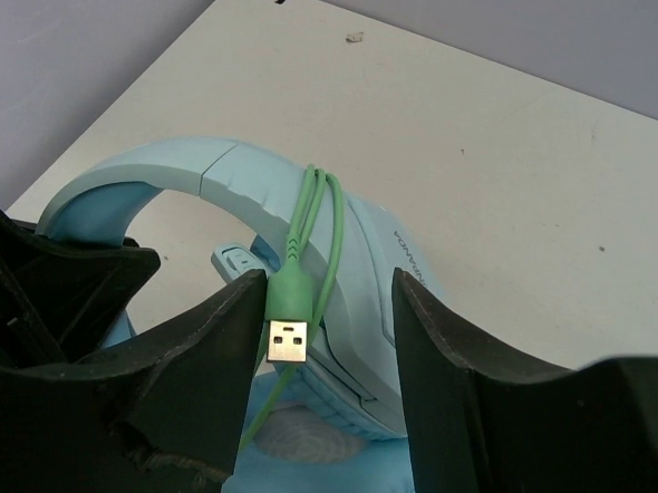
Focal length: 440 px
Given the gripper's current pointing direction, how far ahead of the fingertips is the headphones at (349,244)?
around 20 millimetres
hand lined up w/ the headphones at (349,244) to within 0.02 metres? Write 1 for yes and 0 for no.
1
